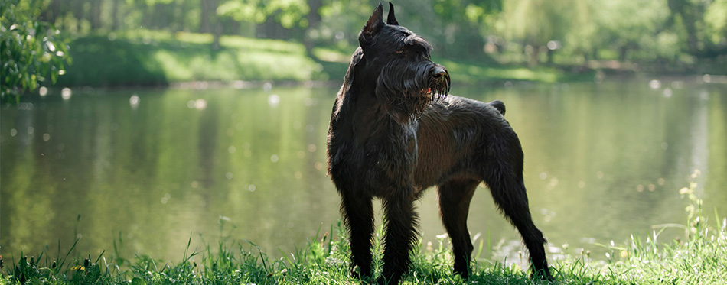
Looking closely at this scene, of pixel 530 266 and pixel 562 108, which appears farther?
pixel 562 108

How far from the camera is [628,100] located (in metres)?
55.8

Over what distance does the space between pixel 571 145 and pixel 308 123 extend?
8826mm

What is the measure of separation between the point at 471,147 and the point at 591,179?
15.5 metres

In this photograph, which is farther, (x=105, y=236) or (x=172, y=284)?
(x=105, y=236)

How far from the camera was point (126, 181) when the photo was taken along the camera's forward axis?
2245 centimetres

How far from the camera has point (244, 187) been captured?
22.2 m

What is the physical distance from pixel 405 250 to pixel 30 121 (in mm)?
28439

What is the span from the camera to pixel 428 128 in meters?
8.43

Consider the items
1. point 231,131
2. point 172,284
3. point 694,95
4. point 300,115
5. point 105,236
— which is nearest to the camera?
point 172,284

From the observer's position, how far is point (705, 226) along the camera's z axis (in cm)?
1090

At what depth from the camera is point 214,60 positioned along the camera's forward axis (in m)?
71.8

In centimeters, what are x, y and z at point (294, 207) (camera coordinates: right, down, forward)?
(-102, 96, 1978)

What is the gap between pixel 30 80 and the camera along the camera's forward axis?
36.4 ft

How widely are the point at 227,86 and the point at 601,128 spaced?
31.6 metres

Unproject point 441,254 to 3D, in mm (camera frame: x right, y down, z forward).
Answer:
(629, 911, 10859)

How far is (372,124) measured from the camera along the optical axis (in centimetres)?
768

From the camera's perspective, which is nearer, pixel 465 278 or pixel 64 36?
pixel 465 278

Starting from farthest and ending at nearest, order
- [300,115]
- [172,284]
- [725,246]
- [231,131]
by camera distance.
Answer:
1. [300,115]
2. [231,131]
3. [725,246]
4. [172,284]

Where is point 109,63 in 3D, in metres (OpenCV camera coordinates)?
(-11.78, -3.65, 62.09)

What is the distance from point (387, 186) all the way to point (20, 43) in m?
3.82

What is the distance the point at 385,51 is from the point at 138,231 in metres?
10.3

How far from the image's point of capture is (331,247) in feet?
33.4
